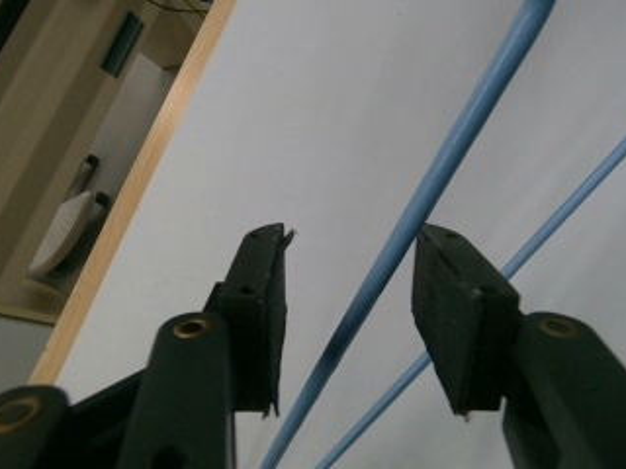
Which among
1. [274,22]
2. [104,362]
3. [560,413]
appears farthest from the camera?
[274,22]

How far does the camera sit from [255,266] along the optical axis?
0.280 feet

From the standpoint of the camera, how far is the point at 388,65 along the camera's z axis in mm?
283

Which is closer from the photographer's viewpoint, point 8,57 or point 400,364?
point 400,364

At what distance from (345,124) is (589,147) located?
0.473 feet

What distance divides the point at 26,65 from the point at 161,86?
74.6 centimetres

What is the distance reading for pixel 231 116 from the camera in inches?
14.59

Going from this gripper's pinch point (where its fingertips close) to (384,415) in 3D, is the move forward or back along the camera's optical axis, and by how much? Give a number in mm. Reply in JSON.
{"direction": "forward", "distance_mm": 87}

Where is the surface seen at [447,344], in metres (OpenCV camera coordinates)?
(0.027, 0.022, 0.084)

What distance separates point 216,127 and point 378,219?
0.20 meters

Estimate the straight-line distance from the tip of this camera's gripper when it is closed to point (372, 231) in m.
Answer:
0.13

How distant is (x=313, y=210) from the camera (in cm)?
27.4

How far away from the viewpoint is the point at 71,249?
5.802ft

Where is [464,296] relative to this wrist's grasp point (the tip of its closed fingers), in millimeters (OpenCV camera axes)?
(19, 3, -38)

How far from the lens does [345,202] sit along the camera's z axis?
26.1cm

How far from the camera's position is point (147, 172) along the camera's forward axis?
1.522ft

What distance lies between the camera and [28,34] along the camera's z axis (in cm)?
113.4

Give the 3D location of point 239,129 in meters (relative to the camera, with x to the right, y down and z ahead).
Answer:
(-0.062, -0.088, 0.355)

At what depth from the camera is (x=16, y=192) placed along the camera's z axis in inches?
46.58

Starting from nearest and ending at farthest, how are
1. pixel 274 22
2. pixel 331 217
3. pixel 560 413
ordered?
pixel 560 413, pixel 331 217, pixel 274 22

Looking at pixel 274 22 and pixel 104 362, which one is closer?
pixel 104 362

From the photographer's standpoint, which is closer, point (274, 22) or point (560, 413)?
point (560, 413)

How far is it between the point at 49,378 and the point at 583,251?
0.47 metres

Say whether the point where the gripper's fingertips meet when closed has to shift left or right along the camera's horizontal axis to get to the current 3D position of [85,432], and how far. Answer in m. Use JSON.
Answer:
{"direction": "left", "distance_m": 0.042}

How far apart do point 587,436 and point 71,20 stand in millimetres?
1510

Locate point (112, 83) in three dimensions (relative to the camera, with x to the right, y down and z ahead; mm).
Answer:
(-633, -479, 1326)

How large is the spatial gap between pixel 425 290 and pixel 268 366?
0.129 feet
